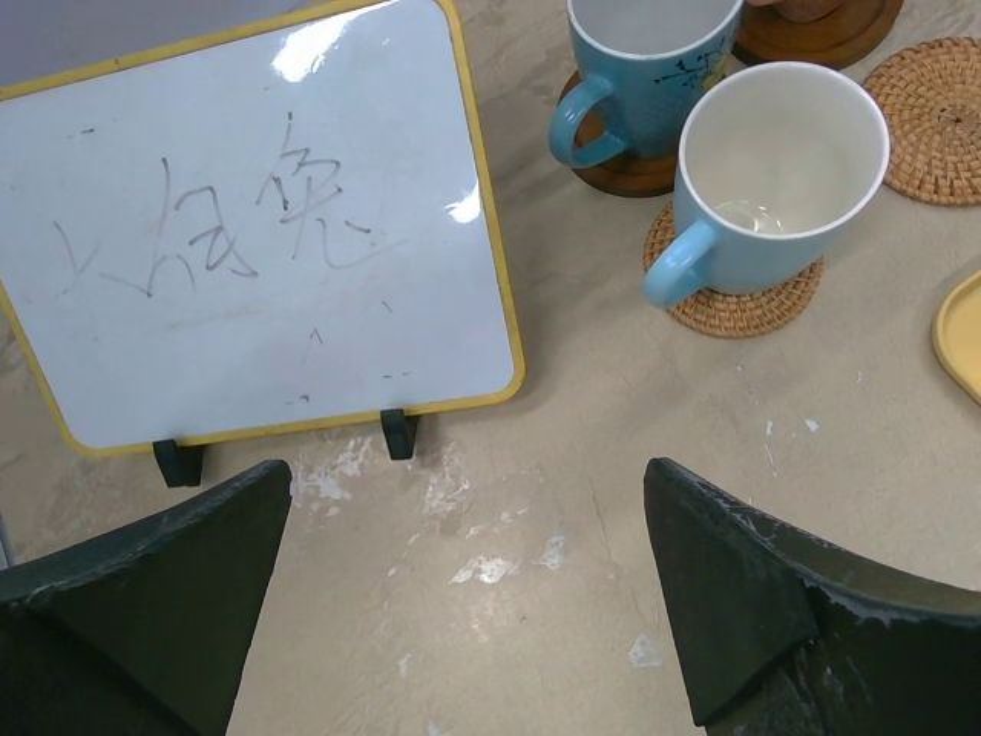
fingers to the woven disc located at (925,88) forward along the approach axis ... 274 millimeters
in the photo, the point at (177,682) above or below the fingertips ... Below
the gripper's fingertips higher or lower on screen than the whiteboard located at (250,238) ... Lower
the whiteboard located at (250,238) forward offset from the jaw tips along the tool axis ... 190 millimeters
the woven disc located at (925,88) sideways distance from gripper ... Right by 261 millimeters
